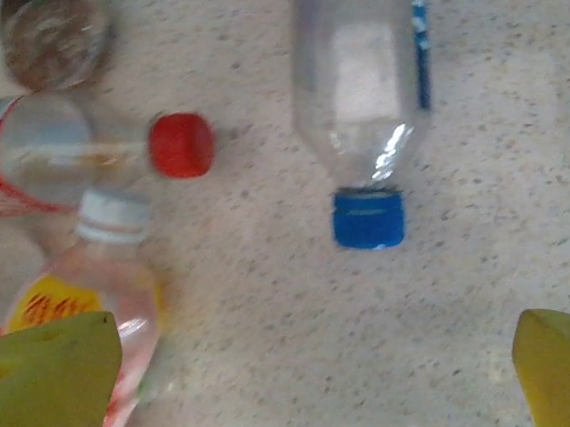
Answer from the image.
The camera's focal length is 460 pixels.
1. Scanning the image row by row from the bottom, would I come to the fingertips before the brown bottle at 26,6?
yes
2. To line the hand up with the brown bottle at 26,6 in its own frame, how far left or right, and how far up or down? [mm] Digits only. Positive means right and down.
(-126, -46)
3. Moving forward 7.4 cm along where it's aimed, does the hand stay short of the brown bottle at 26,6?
yes
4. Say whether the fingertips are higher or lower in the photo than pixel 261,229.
lower
